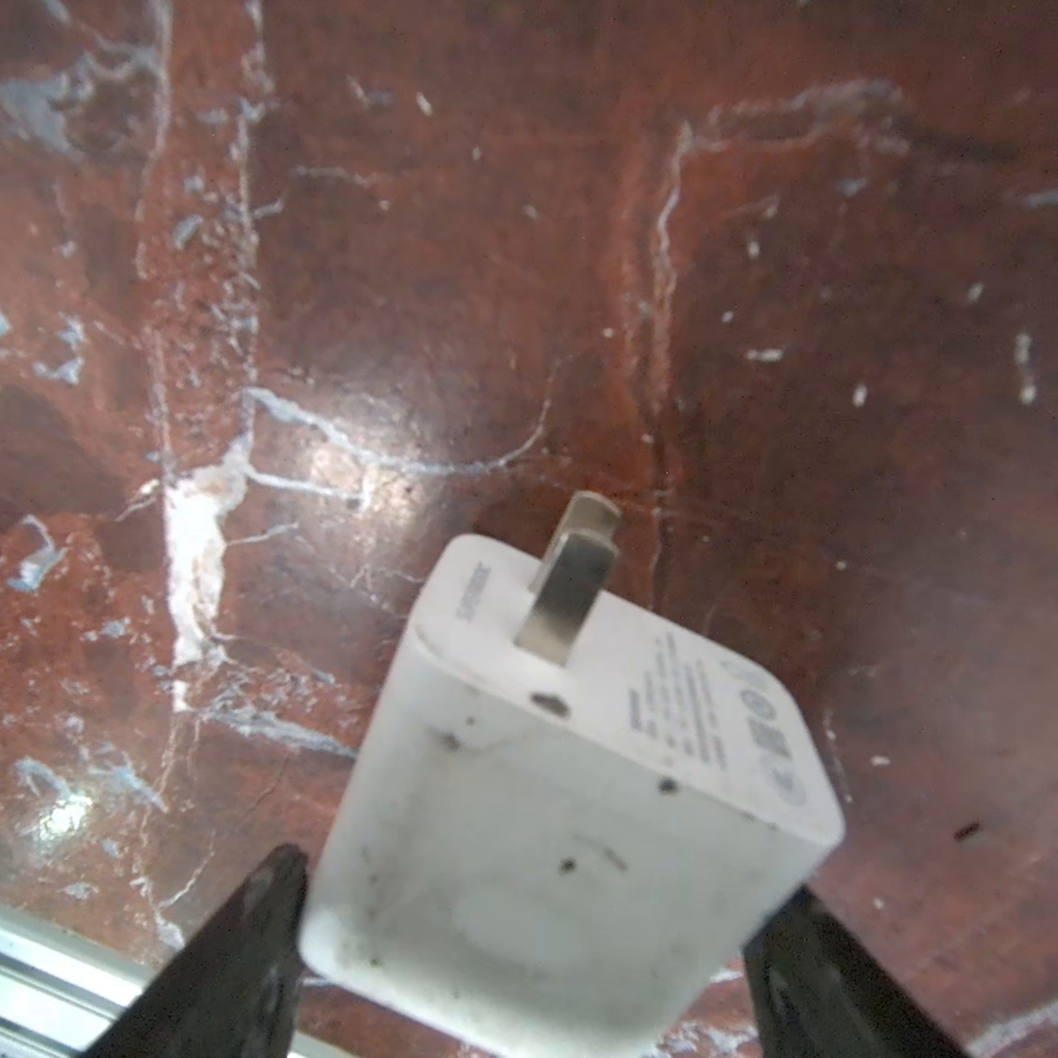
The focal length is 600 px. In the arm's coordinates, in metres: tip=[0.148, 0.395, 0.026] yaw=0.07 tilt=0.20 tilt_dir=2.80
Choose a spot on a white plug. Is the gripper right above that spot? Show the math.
White plug: at (585, 813)
Going straight down, the gripper lands at: (507, 874)
Error right in the picture ≈ 0.012 m
Error up in the picture ≈ 0.030 m
Picture right, in the arm's axes = (cos(yaw), sin(yaw)) = (cos(0.07), sin(0.07)) = (0.998, 0.070)
Picture up, in the arm's axes = (-sin(yaw), cos(yaw)) = (-0.070, 0.998)
Move = error right × picture right + error up × picture up = 0.012 × (0.998, 0.070) + 0.030 × (-0.070, 0.998) = (0.010, 0.031) m
Goal = tip + move = (0.148, 0.395) + (0.010, 0.031) = (0.158, 0.426) m
Length of the move = √(0.010² + 0.031²) = 0.033 m
Lined up (within 0.02 m)? 0.033 ≥ 0.02, so no
